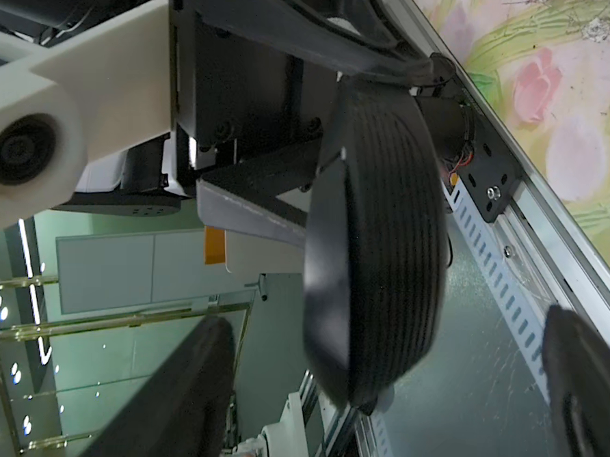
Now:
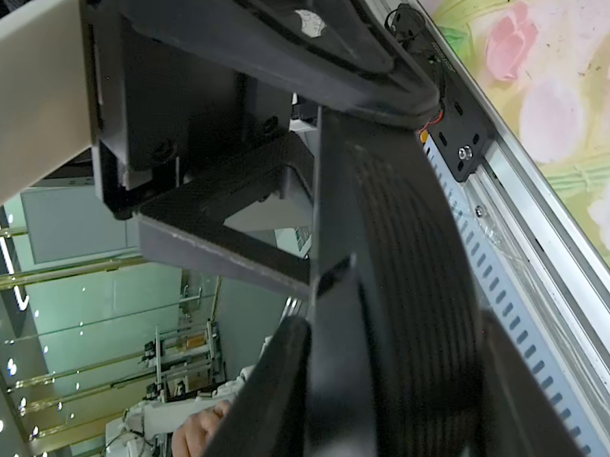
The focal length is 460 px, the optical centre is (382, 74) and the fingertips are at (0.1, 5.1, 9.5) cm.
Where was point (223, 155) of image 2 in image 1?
[274, 147]
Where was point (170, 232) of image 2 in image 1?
[223, 196]
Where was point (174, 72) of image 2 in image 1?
[234, 68]
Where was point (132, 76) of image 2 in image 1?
[201, 67]
